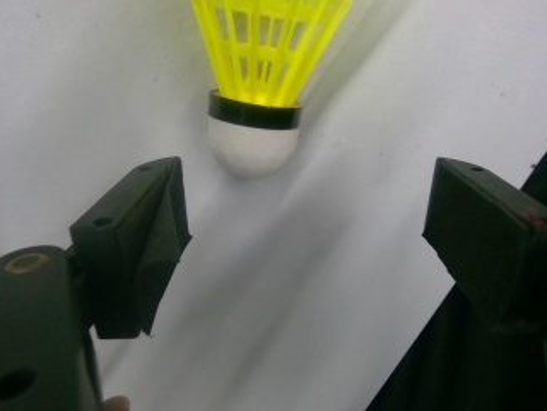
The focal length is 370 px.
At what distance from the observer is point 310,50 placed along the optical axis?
95 millimetres

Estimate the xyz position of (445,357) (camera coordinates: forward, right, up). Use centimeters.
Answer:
(18.5, 8.8, -7.7)

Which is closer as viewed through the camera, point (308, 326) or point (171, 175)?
point (171, 175)

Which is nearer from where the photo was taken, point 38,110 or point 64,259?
point 64,259

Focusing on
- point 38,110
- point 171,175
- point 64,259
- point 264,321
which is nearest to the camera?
point 64,259

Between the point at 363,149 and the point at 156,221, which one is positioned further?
the point at 363,149

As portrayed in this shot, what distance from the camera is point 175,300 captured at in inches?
5.10

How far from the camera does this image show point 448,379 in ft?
0.60

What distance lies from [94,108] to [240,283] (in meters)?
0.07

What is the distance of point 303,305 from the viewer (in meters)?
0.14

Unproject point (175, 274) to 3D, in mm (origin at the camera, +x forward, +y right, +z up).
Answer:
(128, -33, -24)

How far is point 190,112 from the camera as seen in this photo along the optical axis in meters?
0.12

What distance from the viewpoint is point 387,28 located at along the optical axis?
0.12 m

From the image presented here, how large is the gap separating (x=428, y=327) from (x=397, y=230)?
0.08 m

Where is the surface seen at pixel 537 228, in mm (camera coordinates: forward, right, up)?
(66, 49, -4)

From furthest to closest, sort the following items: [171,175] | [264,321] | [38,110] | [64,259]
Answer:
[264,321]
[38,110]
[171,175]
[64,259]

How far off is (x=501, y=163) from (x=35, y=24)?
0.16 m

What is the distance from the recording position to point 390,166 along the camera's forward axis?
0.13 metres

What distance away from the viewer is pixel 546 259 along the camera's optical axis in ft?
0.22

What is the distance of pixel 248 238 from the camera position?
0.424ft

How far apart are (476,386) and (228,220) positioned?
0.16 metres

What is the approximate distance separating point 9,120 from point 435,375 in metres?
0.21

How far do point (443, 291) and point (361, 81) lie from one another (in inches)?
3.40
